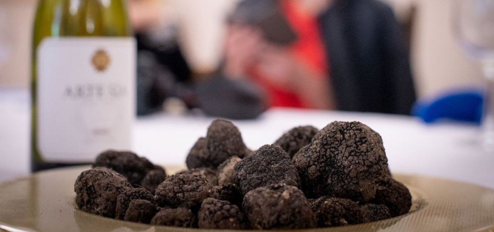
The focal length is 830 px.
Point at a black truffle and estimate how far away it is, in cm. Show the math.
Pixel: (343, 162)
Edges: (299, 172), (384, 152)
Size in pixels = √((384 - 299)² + (172 - 152)²) = 87 px
Actual size ≈ 5.2 cm
Depth = focal length × actual size / size in pixels = 830 × 5.2 / 87 = 49.6 cm
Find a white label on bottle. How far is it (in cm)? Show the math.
Pixel: (85, 97)
Edges: (71, 161), (96, 37)
Size in pixels = √((96 - 71)² + (161 - 37)²) = 126 px
Actual size ≈ 11.0 cm
Depth = focal length × actual size / size in pixels = 830 × 11.0 / 126 = 72.5 cm
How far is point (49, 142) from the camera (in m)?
0.725
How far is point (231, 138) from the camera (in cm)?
55.9
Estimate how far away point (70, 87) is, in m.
0.716
